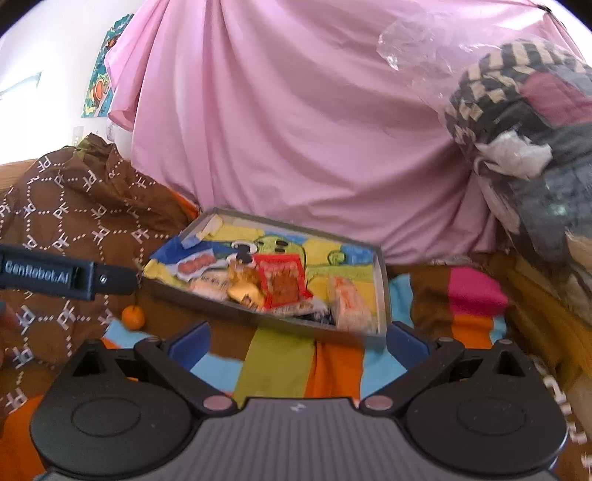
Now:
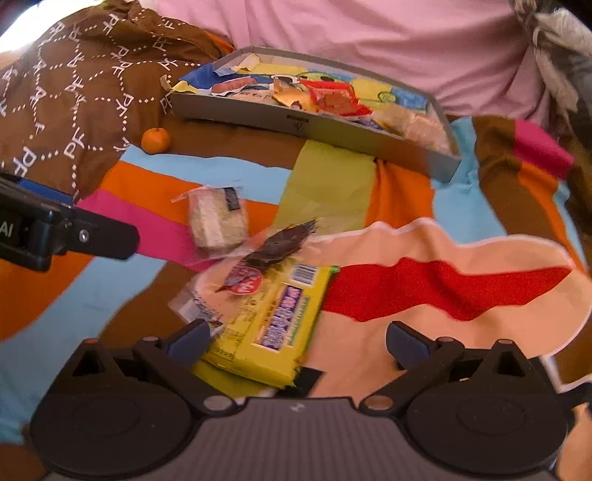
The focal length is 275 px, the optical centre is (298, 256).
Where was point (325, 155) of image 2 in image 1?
[270, 345]
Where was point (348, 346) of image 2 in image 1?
out of view
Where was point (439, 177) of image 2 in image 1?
[373, 348]
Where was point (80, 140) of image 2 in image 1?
[70, 312]
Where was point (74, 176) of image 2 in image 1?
[69, 346]
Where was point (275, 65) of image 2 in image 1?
[235, 228]
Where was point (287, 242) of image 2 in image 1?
hidden
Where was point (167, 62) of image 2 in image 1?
[139, 232]
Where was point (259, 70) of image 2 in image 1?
[221, 236]
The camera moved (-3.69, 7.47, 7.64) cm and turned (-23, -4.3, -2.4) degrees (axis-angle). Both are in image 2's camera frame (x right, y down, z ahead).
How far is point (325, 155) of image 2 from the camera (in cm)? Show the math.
Match in image 1: (270, 345)
Lens distortion: too large to triangulate
Depth ≈ 26.2 cm
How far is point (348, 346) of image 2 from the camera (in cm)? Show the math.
Match in image 1: out of view, so can't triangulate
Depth ≈ 16.8 cm
